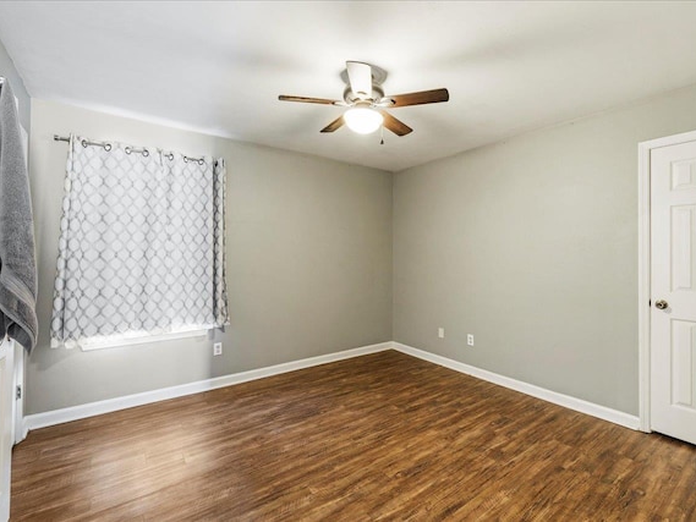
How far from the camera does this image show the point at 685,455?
2173mm

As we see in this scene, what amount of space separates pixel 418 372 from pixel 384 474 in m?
1.88

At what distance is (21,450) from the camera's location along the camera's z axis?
2.34 metres

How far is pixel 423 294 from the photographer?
4346 mm

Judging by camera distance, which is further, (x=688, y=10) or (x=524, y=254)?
(x=524, y=254)

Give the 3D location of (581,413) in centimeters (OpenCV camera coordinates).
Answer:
(197, 129, 277)

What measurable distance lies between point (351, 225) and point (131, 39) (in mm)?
2892

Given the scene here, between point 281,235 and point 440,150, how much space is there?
206cm

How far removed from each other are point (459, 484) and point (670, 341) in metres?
1.90

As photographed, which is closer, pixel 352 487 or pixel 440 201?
pixel 352 487

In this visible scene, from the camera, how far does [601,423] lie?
103 inches

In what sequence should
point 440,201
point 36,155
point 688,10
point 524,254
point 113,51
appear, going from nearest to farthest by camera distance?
point 688,10 → point 113,51 → point 36,155 → point 524,254 → point 440,201

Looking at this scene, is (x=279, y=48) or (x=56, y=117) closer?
(x=279, y=48)

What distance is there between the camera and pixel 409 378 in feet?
11.9

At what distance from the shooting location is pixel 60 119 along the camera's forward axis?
2772mm

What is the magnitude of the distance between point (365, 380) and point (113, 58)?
132 inches

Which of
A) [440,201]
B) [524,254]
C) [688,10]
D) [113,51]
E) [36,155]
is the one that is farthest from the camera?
[440,201]

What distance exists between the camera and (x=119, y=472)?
211 cm

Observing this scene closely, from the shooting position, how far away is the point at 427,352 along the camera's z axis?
4.26m

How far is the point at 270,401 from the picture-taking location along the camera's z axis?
3.10 meters

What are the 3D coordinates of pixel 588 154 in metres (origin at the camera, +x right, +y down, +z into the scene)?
(2.05, -0.91, 2.80)

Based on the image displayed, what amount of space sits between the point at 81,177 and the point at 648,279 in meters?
4.50

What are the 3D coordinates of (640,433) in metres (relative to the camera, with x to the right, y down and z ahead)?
(2.19, 1.29, 2.45)
